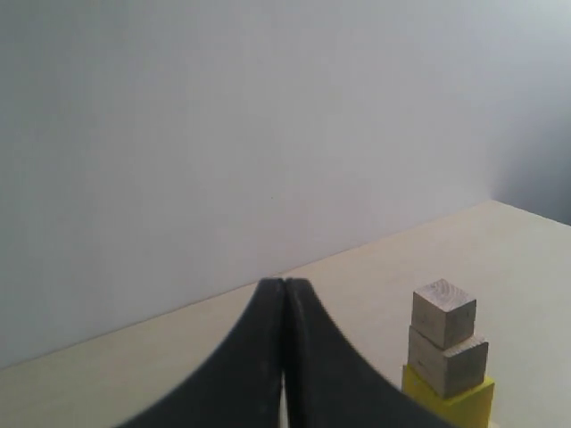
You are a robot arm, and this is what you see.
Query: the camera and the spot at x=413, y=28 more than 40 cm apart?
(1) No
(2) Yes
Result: 2
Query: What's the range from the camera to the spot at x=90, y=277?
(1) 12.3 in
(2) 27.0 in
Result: 2
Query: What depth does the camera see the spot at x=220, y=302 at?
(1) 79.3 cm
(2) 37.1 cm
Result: 1
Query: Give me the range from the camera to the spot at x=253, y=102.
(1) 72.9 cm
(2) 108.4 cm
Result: 1
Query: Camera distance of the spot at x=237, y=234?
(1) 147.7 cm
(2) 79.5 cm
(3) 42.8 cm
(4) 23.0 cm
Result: 2
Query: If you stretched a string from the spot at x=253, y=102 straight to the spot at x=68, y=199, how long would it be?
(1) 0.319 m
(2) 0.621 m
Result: 1
